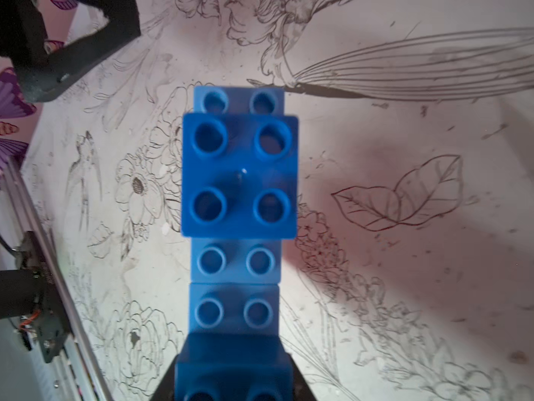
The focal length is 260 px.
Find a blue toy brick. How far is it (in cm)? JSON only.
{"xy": [224, 260], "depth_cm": 8.0}
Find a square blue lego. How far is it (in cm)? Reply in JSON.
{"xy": [239, 150], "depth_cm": 7.3}
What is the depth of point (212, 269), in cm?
8.2
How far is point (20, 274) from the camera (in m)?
0.365
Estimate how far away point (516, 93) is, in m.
0.125
